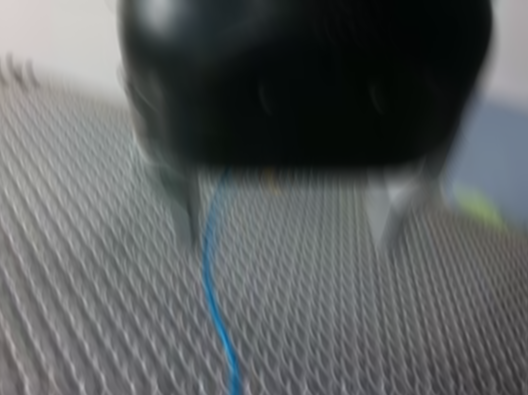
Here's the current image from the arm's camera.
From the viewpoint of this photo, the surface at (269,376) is 36cm away.
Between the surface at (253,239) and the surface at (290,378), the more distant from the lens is the surface at (253,239).
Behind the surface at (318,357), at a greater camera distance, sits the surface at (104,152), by 18cm.
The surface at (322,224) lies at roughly 57cm from the camera.
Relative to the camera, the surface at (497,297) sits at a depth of 54cm.
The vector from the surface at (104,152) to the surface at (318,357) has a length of 34cm.
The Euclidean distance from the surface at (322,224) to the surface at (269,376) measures 24cm.
